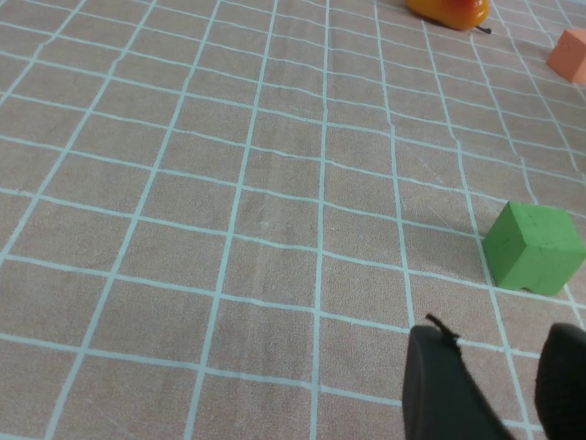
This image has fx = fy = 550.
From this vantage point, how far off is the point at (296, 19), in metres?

0.471 metres.

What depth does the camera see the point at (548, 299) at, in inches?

11.3 inches.

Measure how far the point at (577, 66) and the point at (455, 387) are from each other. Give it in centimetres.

47.2 centimetres.

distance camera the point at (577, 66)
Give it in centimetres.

48.0 centimetres.

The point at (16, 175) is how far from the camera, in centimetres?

27.0 centimetres.

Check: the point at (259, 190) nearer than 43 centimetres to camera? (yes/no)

Yes.

